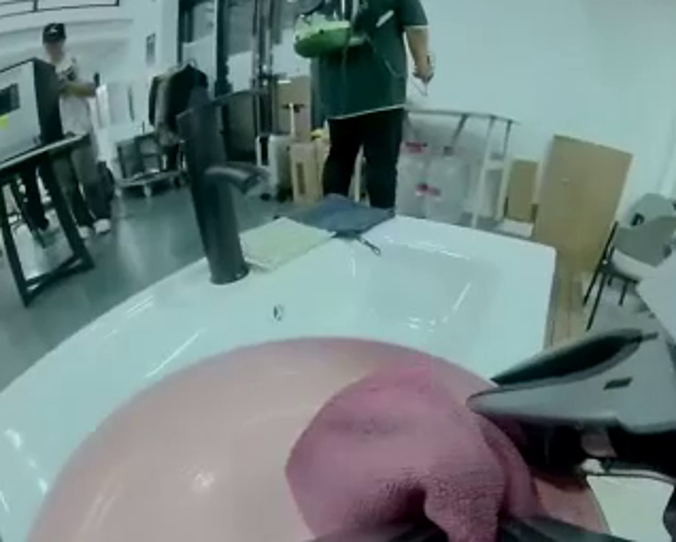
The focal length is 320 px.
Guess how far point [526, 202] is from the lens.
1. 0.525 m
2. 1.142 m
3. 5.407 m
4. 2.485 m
4
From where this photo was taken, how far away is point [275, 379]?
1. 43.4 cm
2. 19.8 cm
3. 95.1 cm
2
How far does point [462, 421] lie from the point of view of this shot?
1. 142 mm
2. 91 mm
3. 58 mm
2
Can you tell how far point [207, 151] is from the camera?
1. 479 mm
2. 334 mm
2
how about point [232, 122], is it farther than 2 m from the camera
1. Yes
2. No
1
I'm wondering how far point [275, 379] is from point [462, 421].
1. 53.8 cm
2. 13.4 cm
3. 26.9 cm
2
